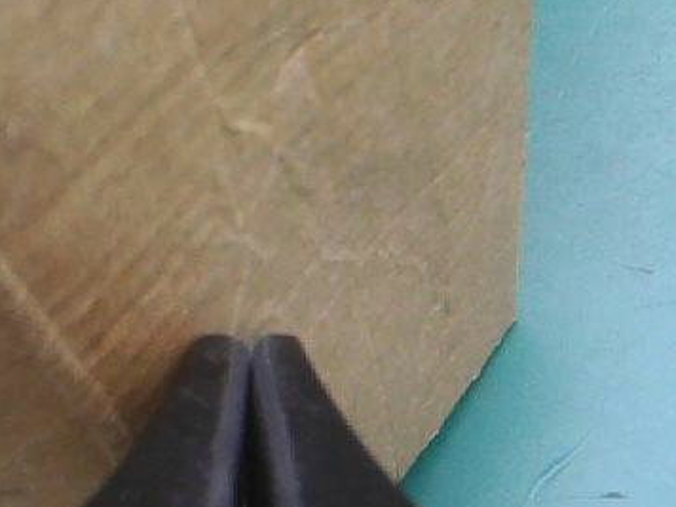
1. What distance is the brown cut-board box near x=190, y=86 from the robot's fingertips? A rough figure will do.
approximately 5 centimeters
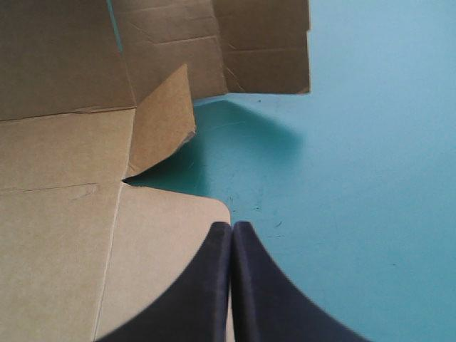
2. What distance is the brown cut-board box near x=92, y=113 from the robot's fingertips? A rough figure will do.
approximately 31 centimeters
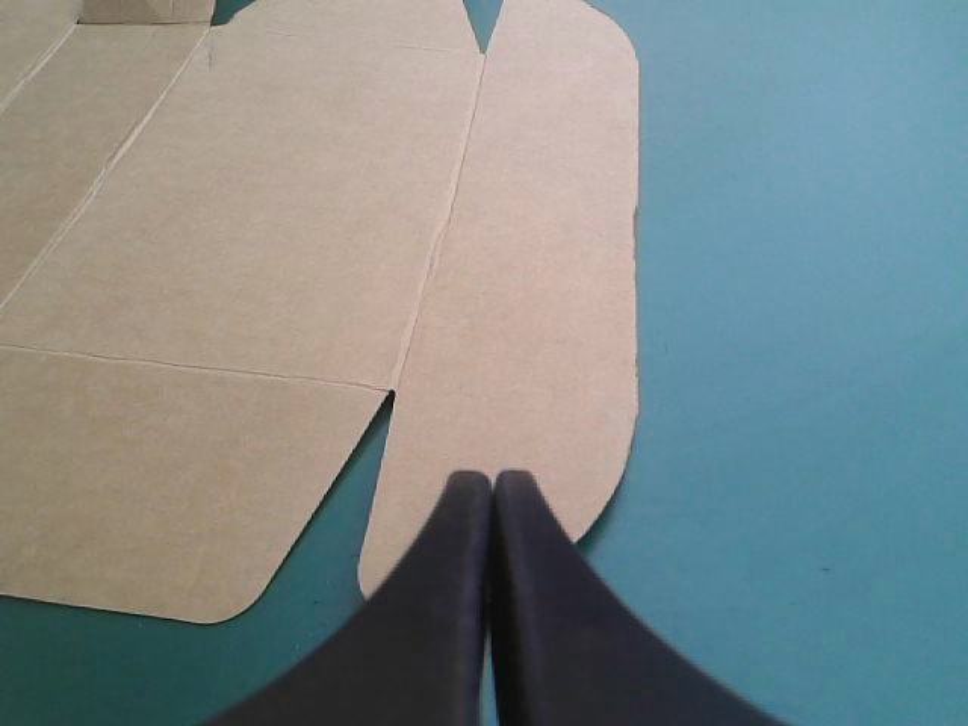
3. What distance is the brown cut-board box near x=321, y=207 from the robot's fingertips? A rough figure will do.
approximately 28 centimeters
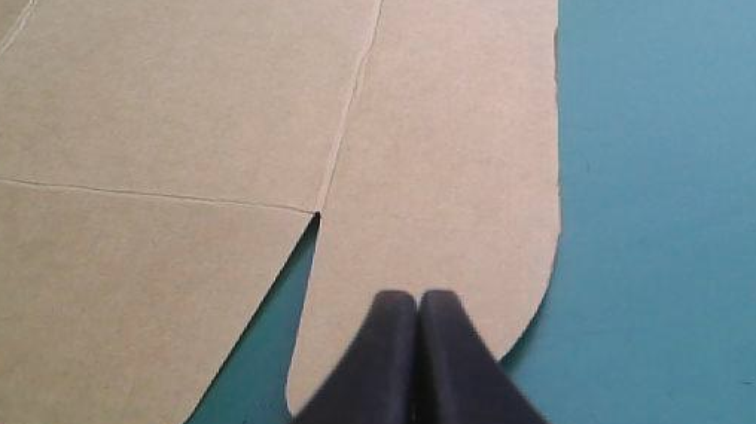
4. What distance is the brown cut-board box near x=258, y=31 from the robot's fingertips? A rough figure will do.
approximately 28 centimeters
